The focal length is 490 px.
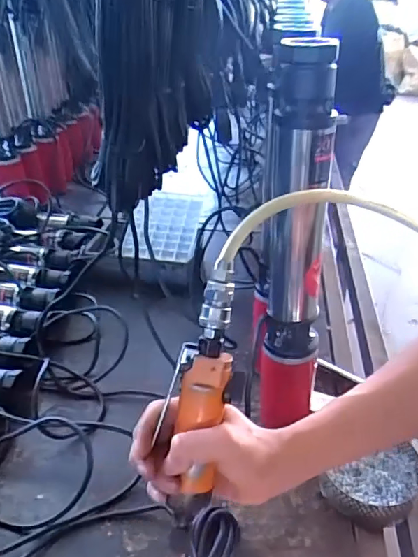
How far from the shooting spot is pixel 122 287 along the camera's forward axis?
3.578ft

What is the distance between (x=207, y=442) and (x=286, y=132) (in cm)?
32.2

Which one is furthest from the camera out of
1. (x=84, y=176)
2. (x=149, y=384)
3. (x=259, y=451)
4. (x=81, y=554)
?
(x=84, y=176)

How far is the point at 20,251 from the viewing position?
1.112 metres

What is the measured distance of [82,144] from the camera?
1.649 meters

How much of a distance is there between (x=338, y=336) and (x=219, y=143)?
0.585 metres

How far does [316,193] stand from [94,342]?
0.648 meters

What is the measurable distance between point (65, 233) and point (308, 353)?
0.762 meters

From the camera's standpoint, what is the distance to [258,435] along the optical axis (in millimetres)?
374

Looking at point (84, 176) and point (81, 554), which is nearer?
point (81, 554)

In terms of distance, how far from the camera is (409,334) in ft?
8.239

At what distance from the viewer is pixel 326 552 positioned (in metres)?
0.559

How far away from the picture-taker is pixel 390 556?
554mm

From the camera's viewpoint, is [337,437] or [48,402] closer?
[337,437]

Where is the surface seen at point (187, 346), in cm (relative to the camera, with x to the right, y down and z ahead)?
(-1.6, 5.5, 38.1)

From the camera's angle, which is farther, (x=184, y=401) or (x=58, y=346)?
(x=58, y=346)

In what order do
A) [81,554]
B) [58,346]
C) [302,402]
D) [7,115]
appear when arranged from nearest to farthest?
[81,554]
[302,402]
[58,346]
[7,115]

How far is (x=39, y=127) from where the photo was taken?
4.841 ft

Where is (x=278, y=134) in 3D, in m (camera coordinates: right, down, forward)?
(0.074, -0.149, 0.523)

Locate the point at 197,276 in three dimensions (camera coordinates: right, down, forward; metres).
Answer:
(-0.024, -0.001, 1.140)

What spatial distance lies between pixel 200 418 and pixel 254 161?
1.256 metres

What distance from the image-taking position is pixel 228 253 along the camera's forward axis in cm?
37.1

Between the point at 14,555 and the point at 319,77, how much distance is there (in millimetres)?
635
